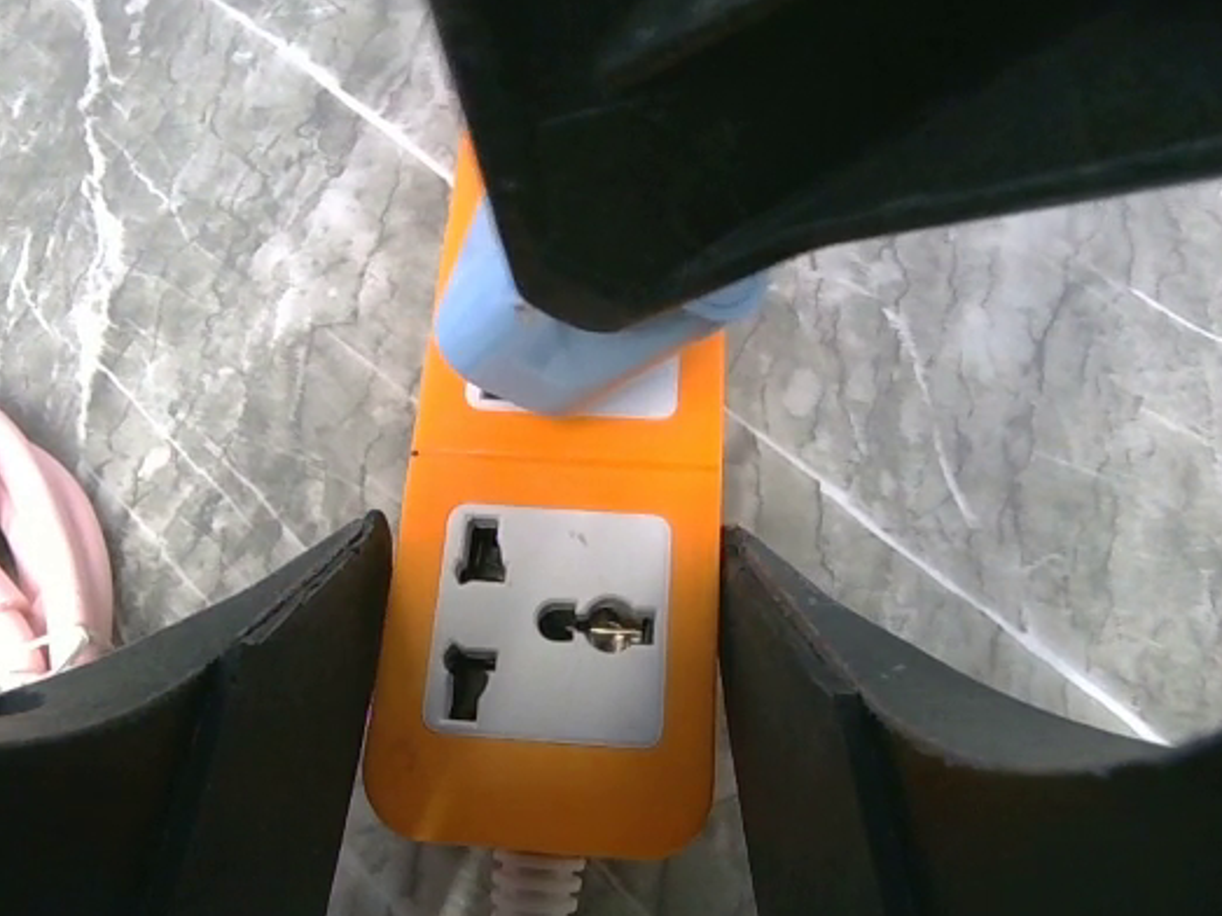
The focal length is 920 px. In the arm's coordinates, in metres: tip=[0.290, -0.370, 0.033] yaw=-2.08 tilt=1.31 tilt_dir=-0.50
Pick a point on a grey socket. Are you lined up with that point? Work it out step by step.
Grey socket: pixel (554, 632)
Spot straight below the gripper: (549, 544)
Offset right in the picture ≈ 0.002 m
Offset up in the picture ≈ -0.016 m
Picture right, in the arm's axes = (cos(yaw), sin(yaw)) = (cos(-2.08), sin(-2.08)) = (-0.487, -0.873)
Picture up, in the arm's axes = (-sin(yaw), cos(yaw)) = (0.873, -0.487)
Move = offset right × picture right + offset up × picture up = 0.002 × (-0.487, -0.873) + (-0.016) × (0.873, -0.487) = (-0.015, 0.006) m
Target = tip + move = (0.290, -0.370) + (-0.015, 0.006) = (0.275, -0.364) m
Length of the move = √((-0.015)² + 0.006²) = 0.016 m
Lined up (within 0.02 m)? 0.016 < 0.02, so yes
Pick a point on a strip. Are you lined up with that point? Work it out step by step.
Strip: pixel (543, 769)
Spot straight below the gripper: (549, 544)
Offset right in the picture ≈ 0.001 m
Offset up in the picture ≈ -0.035 m
Picture right, in the arm's axes = (cos(yaw), sin(yaw)) = (cos(-2.08), sin(-2.08)) = (-0.487, -0.873)
Picture up, in the arm's axes = (-sin(yaw), cos(yaw)) = (0.873, -0.487)
Move = offset right × picture right + offset up × picture up = 0.001 × (-0.487, -0.873) + (-0.035) × (0.873, -0.487) = (-0.031, 0.016) m
Target = tip + move = (0.290, -0.370) + (-0.031, 0.016) = (0.259, -0.354) m
Length of the move = √((-0.031)² + 0.016²) = 0.035 m
Lined up (within 0.02 m)? 0.035 ≥ 0.02, so no
